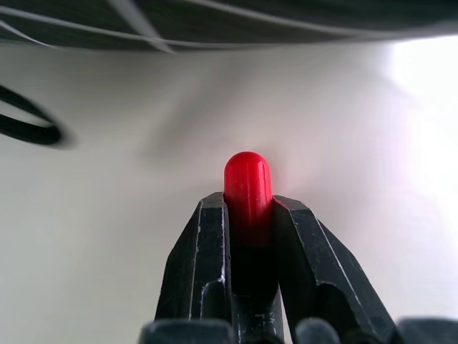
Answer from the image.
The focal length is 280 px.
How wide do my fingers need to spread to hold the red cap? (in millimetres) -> Roughly 15 mm.
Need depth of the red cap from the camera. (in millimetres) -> 89 mm.
